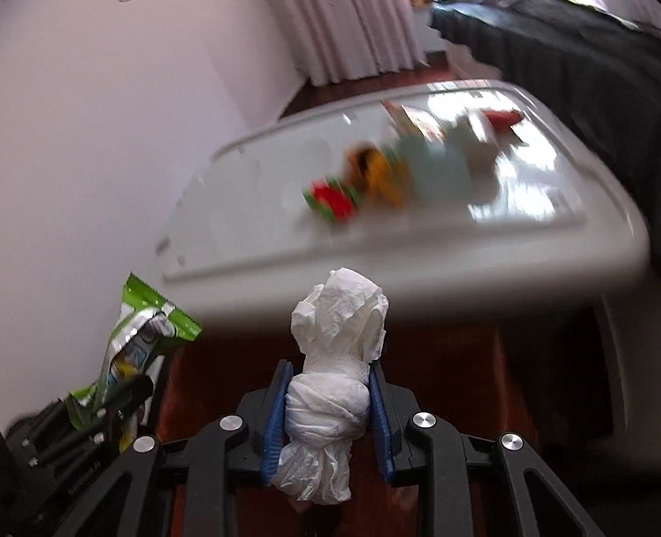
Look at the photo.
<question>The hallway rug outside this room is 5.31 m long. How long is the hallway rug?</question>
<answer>The hallway rug is 5.31 m long.</answer>
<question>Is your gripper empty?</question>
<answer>No, there is something white between the jaws.</answer>
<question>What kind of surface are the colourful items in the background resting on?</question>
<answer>They are on a pale, glossy surface with rounded corners.</answer>
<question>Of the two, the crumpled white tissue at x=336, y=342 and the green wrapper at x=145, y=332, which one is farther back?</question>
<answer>green wrapper</answer>
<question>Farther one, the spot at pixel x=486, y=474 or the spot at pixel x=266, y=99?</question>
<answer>spot at pixel x=266, y=99</answer>
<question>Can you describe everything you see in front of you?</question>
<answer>A crumpled, twisted piece of white tissue or paper is held between two blue-padded gripper jaws. Beyond it is a pale, shiny surface with a few colourful items on it, and a green and silver wrapper is on the left. A light curtain and a dark-covered piece of furniture are in the background.</answer>
